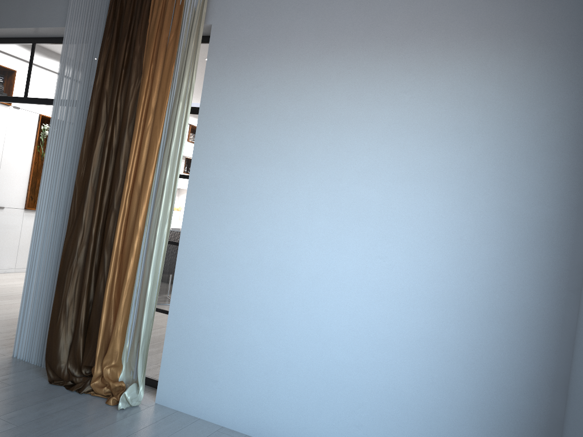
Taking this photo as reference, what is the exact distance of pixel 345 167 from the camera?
3121 millimetres

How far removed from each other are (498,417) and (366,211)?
51.9 inches

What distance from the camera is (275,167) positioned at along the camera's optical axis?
331 centimetres

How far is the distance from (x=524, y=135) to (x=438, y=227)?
674 mm

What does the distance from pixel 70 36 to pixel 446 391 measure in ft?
12.4

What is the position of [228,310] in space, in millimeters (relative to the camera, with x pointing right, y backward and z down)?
(-424, -3368, 706)

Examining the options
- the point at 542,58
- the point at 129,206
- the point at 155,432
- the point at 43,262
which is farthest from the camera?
the point at 43,262

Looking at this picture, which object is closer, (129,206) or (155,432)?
(155,432)

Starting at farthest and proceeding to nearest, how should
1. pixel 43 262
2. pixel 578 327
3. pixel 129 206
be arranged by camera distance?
pixel 43 262 → pixel 129 206 → pixel 578 327

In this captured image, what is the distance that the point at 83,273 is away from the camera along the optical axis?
146 inches

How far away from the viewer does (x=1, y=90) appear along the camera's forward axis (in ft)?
15.5

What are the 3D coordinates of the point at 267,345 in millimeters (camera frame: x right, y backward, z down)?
(-155, -3237, 897)

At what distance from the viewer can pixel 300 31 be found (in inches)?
130

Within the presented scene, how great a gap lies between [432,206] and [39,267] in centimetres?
305

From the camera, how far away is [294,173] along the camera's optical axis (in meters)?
3.25

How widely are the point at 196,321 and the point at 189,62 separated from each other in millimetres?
1807

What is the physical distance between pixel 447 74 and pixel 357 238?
3.58 ft

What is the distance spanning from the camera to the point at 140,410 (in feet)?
11.1

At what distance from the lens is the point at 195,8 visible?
3608 millimetres

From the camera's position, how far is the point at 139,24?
12.2 feet

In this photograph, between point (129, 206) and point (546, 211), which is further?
point (129, 206)

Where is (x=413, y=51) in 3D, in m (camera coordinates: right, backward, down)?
(0.73, -3.01, -0.92)

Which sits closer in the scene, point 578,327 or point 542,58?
point 578,327
